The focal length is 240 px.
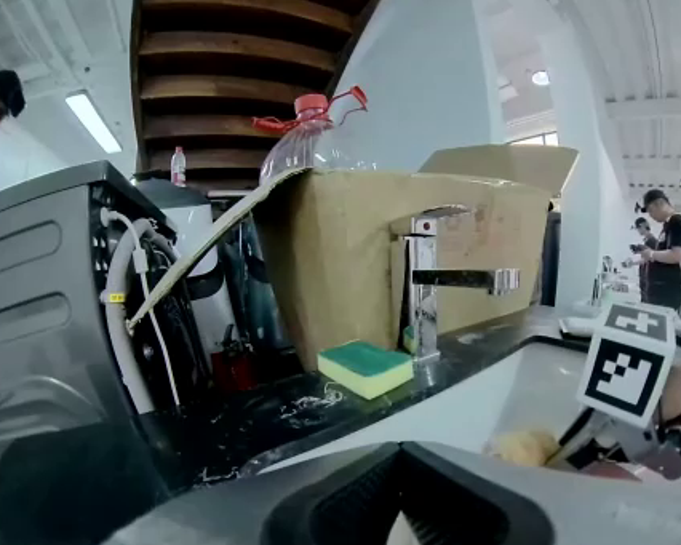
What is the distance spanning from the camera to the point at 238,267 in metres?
1.550

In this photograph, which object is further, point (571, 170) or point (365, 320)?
point (571, 170)

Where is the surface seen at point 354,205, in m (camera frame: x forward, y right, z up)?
(0.272, 0.014, 0.075)

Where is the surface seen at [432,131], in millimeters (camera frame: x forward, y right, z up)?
(957, 370, 629)

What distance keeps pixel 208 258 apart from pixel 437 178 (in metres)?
1.034

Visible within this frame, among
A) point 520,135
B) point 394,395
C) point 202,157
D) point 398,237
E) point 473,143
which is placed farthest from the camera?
point 520,135

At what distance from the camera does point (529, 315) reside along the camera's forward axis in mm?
406

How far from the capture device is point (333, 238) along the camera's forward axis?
0.921 feet

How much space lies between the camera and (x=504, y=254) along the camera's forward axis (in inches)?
15.16

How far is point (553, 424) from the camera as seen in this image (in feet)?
0.680

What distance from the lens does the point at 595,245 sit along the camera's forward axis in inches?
32.16

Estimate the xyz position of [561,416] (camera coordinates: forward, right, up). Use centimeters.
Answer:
(20.7, 30.3, -19.2)

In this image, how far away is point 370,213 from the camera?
28.0 cm

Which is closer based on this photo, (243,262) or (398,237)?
(398,237)

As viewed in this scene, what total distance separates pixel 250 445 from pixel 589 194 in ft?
5.167

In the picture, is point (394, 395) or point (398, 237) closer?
point (394, 395)

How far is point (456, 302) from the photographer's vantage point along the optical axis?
14.11 inches

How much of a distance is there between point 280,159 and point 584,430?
1.826ft

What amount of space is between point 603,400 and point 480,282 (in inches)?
5.50

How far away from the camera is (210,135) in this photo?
5.189 feet

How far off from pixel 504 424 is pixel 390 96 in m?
1.535

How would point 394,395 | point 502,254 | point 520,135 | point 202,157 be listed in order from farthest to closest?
point 520,135
point 202,157
point 502,254
point 394,395

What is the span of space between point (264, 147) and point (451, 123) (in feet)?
4.871
